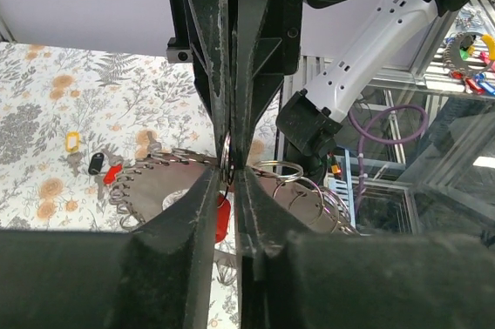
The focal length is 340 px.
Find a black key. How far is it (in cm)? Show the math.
Position in the image: (96, 164)
Edge pixels: (92, 175), (100, 152)
Size in pixels = √((100 − 92)² + (175 − 152)²) = 24 px
Actual size ≈ 4.5 cm
Depth = focal length × actual size / size in pixels = 340 × 4.5 / 24 = 63.8 cm
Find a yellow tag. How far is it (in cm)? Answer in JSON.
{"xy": [72, 142], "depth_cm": 63.1}
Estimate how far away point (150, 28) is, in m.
0.812
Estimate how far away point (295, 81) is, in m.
0.746
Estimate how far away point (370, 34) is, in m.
0.454
